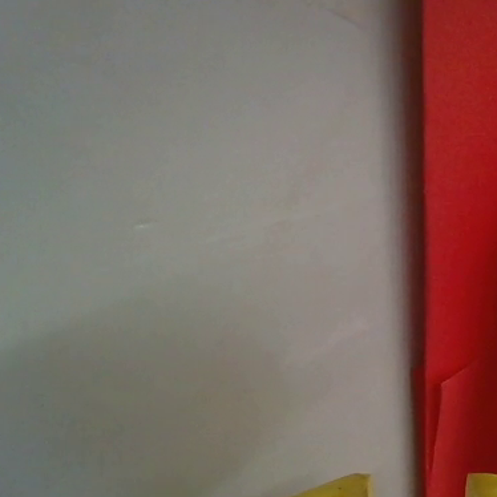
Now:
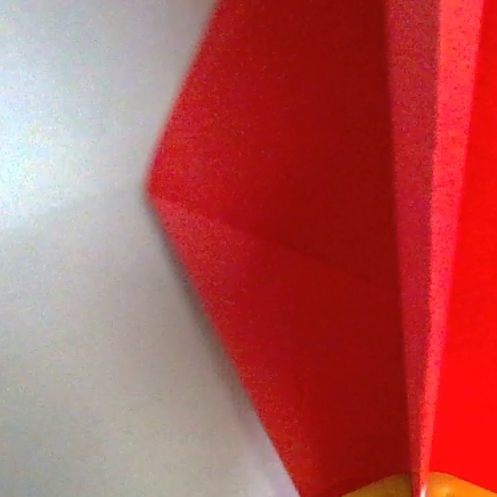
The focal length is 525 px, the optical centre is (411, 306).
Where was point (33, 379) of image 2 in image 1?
[321, 305]
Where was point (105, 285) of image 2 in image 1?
[362, 255]
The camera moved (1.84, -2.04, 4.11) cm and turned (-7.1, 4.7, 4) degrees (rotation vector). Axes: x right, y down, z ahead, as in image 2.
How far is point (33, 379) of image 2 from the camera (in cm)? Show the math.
Same point in image 1: (321, 305)
Lens distortion: too large to triangulate
Depth by eye ≈ 6.2 cm
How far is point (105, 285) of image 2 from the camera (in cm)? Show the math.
Same point in image 1: (362, 255)
Lens distortion: small
Corrected for the turn = (362, 255) rotated by (7.1, -4.7, -4) degrees = (311, 192)
Shift in x = 311 − 105 = 206 px
Pixels from centre = 311 − 411 = -100 px
Depth = (focal length × move right − pixels from centre × move ahead) ÷ shift = (525 × 1.84 − (-100) × 4.11) ÷ 206 = (966 − (-411)) ÷ 206 = 1377 ÷ 206 = 6.7 cm
